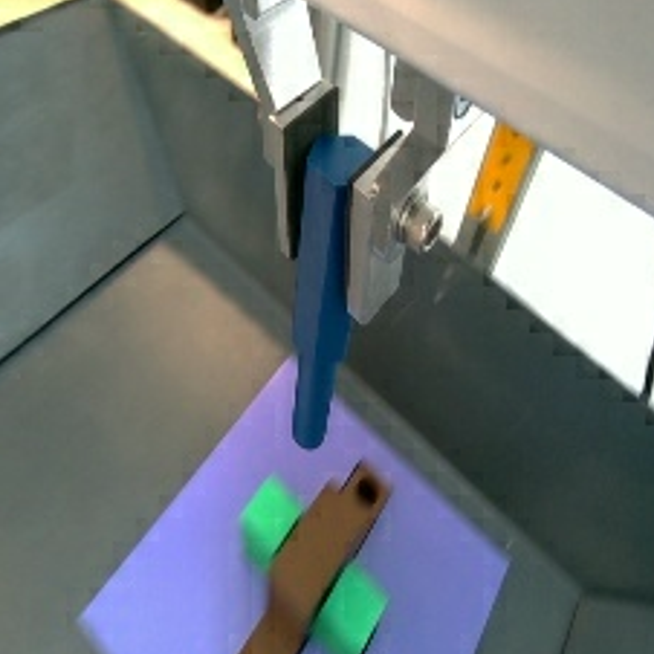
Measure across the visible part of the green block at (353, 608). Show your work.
Actual span ≈ 5.5 cm
Edge pixels: (329, 653), (370, 580)
Span in pixels = √((370 - 329)² + (653 - 580)²) = 84 px
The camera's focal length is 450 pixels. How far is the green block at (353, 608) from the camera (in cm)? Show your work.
Distance = focal length × actual span / span in pixels = 450 × 5.5 / 84 = 29.5 cm
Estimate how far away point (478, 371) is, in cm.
40.5
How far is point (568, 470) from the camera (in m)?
0.38
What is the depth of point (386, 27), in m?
0.08
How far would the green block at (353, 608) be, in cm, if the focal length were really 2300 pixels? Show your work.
Distance = focal length × actual span / span in pixels = 2300 × 5.5 / 84 = 150.6 cm
